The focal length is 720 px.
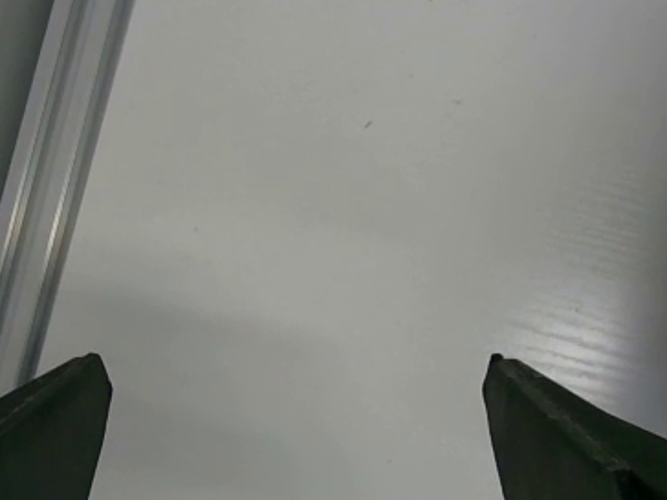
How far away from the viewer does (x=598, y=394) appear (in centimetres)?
30.7

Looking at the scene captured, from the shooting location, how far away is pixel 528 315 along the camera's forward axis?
0.31 meters

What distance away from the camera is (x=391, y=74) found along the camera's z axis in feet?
1.09

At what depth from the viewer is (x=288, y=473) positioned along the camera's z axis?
0.31 m

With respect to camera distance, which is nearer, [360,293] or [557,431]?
[557,431]

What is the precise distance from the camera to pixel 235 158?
33.3 cm

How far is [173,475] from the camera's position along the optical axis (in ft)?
1.04

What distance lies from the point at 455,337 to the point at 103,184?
177 millimetres

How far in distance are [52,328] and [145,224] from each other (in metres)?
0.07

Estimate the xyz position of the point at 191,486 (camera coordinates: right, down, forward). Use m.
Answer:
(-0.064, 0.106, 0.316)

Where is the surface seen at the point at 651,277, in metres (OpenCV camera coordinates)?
(0.138, 0.012, 0.311)

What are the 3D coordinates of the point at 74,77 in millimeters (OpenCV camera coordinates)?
(-125, -83, 349)

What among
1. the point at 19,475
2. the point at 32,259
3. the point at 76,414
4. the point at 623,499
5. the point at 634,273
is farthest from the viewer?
the point at 32,259

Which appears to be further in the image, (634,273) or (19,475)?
(634,273)

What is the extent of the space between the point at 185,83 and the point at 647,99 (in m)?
0.21

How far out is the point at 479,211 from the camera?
0.32 metres

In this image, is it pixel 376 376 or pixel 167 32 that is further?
pixel 167 32

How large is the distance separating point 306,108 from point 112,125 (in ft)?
0.30

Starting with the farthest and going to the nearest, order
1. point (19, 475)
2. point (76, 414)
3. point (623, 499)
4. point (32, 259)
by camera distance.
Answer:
point (32, 259) > point (76, 414) > point (19, 475) > point (623, 499)

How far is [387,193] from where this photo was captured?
0.33m

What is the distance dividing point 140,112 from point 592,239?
214mm

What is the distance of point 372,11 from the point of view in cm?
33.6

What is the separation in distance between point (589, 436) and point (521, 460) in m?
0.03
